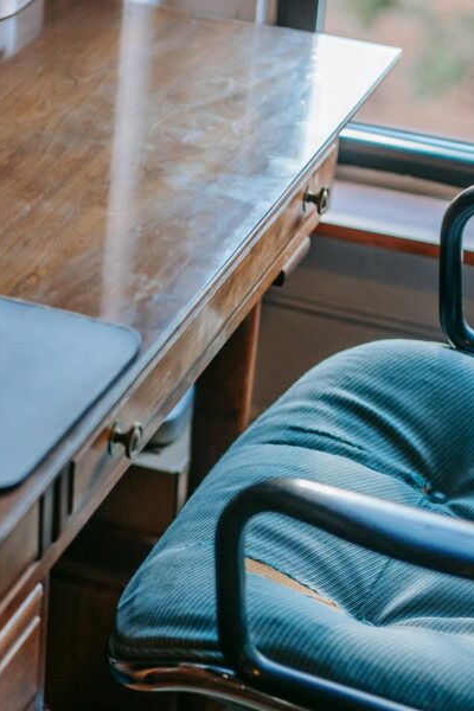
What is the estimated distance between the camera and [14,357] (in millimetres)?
990

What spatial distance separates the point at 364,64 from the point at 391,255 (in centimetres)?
49

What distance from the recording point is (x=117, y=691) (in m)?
1.74

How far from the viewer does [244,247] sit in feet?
3.91

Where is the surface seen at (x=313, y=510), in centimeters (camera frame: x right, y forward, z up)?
(5, 93, -10)

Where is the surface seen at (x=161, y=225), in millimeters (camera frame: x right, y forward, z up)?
(-66, 1203, 113)

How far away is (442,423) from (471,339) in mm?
117

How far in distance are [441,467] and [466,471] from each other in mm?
25

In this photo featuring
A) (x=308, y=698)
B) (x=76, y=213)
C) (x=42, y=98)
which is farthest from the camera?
(x=42, y=98)

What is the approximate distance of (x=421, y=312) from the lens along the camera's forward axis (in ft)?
6.78

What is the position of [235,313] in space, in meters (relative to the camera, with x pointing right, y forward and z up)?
(0.00, 1.33, 0.04)

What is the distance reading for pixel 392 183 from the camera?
2.13m

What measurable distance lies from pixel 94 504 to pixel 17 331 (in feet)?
0.47

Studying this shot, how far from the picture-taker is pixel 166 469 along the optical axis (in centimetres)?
166

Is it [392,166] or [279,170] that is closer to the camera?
[279,170]

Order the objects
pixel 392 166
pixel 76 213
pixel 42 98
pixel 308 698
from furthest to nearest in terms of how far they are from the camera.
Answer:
pixel 392 166 → pixel 42 98 → pixel 76 213 → pixel 308 698

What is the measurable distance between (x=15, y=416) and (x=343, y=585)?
0.40 m

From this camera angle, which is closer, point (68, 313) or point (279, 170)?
point (68, 313)

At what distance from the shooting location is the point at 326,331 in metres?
2.14

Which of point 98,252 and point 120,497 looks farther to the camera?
point 120,497

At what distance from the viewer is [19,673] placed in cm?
102

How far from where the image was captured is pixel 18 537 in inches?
36.0

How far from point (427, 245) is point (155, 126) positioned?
0.67m
